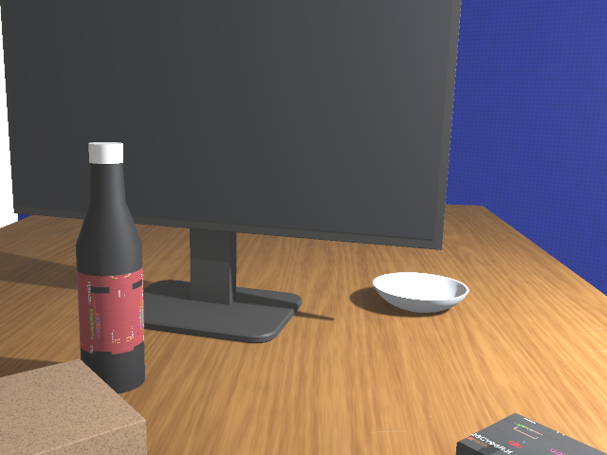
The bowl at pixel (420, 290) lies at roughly 91 centimeters from the camera.
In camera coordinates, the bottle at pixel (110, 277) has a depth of 56 centimeters.
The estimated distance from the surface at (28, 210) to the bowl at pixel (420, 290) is 56 centimeters.
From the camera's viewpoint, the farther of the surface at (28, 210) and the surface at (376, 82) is the surface at (28, 210).
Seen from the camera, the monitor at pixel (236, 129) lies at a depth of 75 centimeters.
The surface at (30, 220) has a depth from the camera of 134 centimeters.
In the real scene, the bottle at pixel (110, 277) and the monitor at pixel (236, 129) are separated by 27 centimeters, point to point.
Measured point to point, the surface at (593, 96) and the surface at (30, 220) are 220 centimeters apart.
